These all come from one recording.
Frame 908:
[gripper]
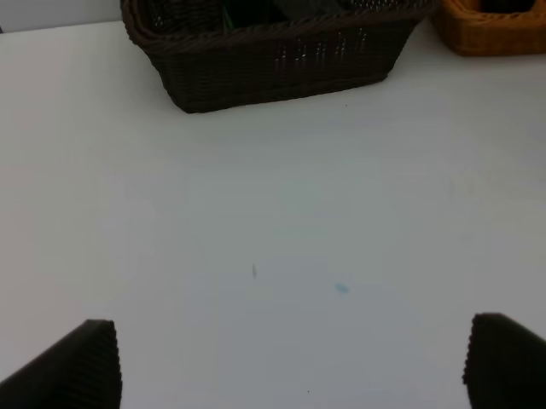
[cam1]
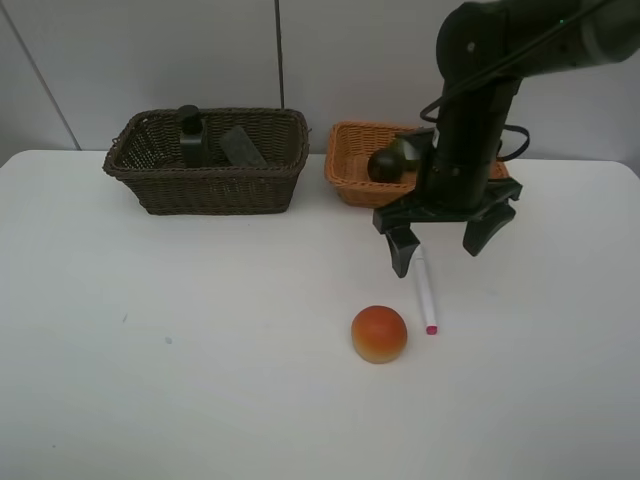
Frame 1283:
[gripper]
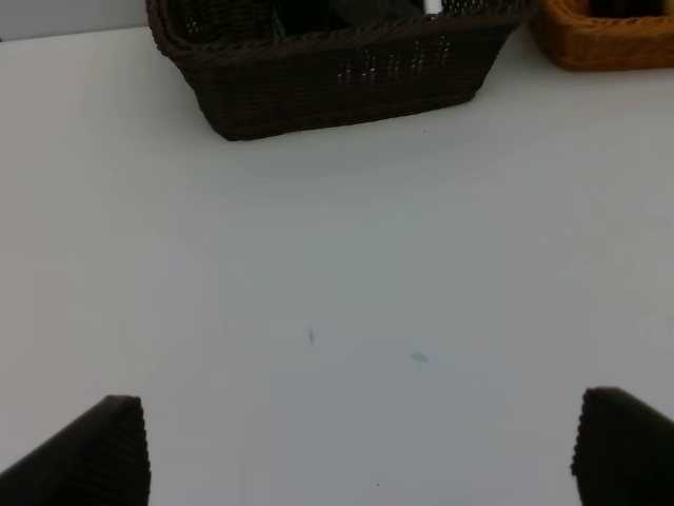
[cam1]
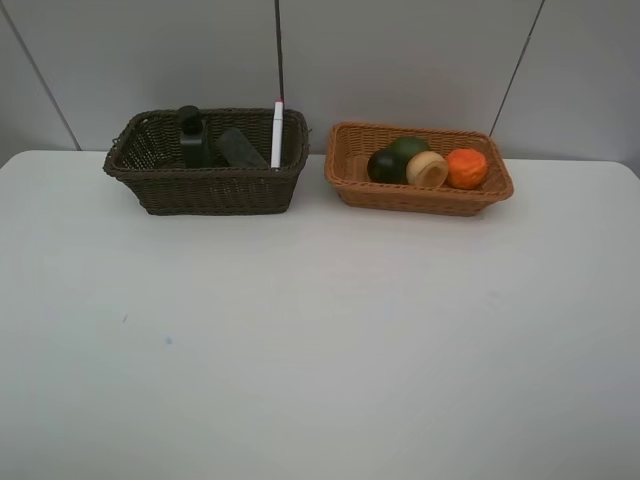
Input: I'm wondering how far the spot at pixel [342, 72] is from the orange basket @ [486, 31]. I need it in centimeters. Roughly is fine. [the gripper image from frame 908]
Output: ~17 cm
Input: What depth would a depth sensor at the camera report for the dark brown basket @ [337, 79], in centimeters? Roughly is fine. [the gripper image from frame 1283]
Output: ~51 cm
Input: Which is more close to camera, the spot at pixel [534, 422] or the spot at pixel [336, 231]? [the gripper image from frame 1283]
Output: the spot at pixel [534, 422]
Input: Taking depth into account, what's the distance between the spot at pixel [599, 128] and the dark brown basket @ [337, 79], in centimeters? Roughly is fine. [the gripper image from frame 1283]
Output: ~25 cm
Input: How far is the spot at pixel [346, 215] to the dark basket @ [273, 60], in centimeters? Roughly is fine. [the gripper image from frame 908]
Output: ~17 cm
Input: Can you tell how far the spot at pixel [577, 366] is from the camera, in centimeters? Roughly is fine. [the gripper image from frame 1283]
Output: ~43 cm
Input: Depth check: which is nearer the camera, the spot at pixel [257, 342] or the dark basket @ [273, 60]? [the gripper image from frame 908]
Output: the spot at pixel [257, 342]
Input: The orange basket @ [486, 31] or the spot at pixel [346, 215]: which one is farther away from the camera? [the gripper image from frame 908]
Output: the orange basket @ [486, 31]
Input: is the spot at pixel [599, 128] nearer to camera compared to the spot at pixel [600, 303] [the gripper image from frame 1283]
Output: no
